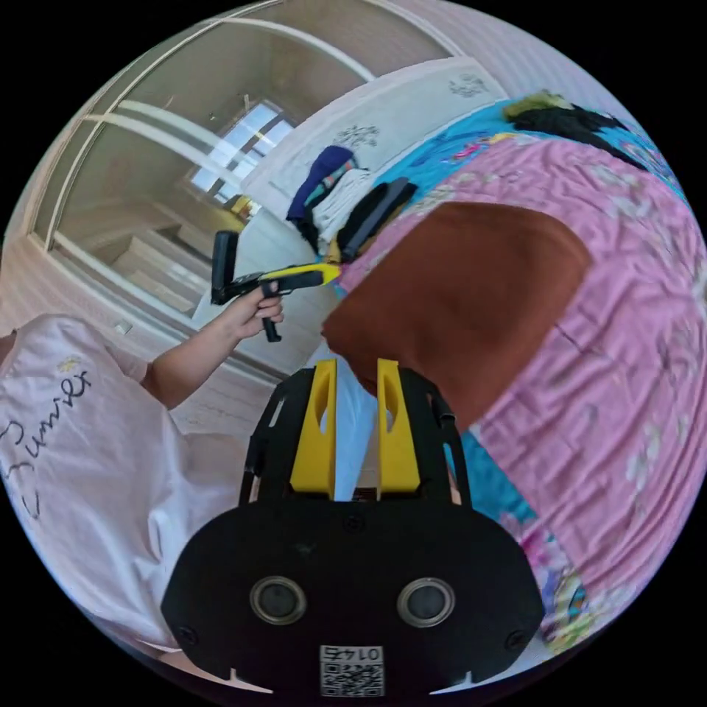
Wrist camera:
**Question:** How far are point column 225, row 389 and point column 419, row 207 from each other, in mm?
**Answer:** Roughly 1855 millimetres.

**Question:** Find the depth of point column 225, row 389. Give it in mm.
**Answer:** Roughly 1580 millimetres.

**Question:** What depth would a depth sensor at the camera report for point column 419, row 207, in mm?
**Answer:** Roughly 543 millimetres.

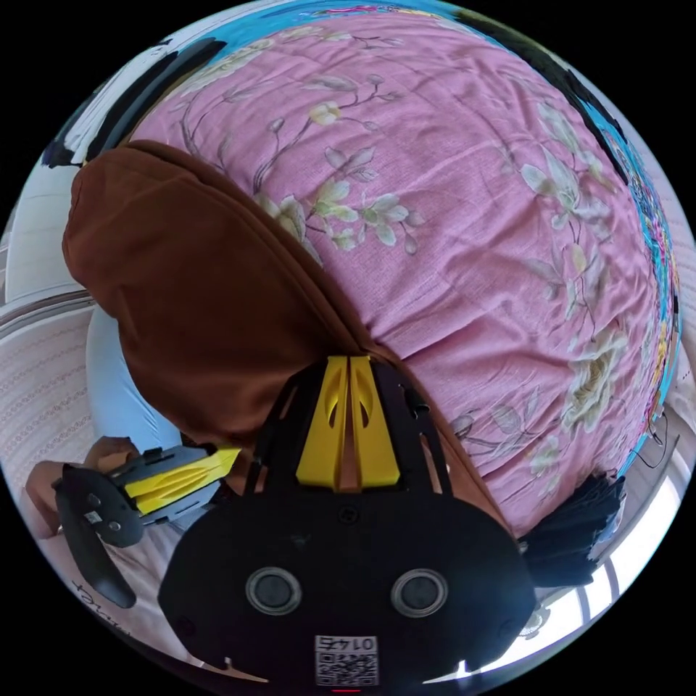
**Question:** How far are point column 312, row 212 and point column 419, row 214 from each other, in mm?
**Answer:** Roughly 89 millimetres.

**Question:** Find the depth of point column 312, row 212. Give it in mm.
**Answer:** Roughly 141 millimetres.

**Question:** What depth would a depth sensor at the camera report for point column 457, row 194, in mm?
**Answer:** Roughly 132 millimetres.

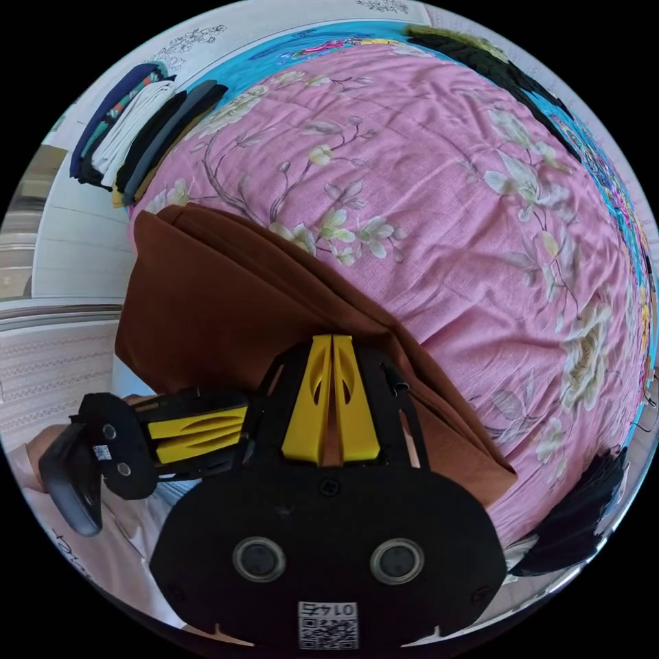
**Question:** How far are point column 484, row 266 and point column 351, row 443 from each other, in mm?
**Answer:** Roughly 224 millimetres.

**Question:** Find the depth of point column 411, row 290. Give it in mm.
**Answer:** Roughly 176 millimetres.

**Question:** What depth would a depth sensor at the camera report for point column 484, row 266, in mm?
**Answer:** Roughly 163 millimetres.

